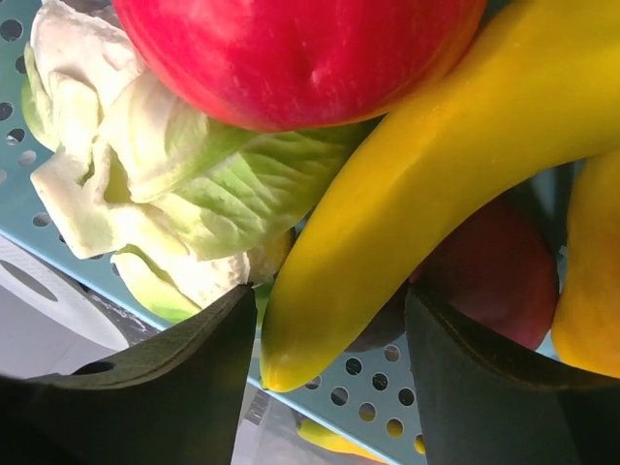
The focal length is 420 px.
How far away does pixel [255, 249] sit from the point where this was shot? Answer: 127 mm
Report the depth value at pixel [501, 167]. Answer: 90 mm
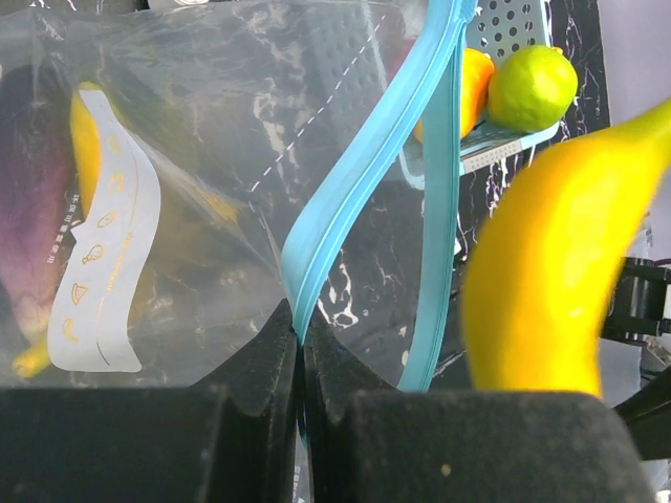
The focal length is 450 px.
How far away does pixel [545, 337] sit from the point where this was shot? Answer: 117 mm
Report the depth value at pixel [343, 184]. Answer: 118 mm
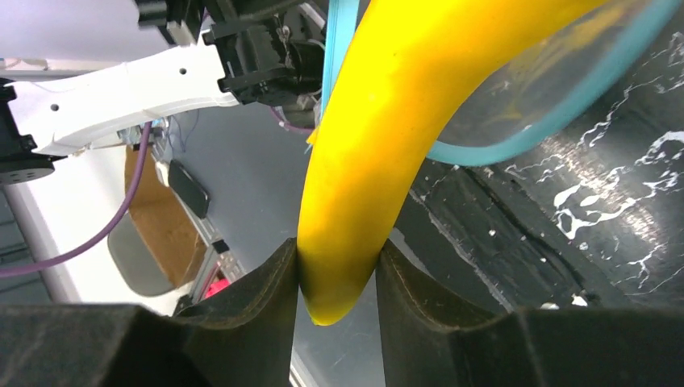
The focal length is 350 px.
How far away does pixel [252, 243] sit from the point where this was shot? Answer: 683 mm
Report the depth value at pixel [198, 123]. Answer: 702 mm
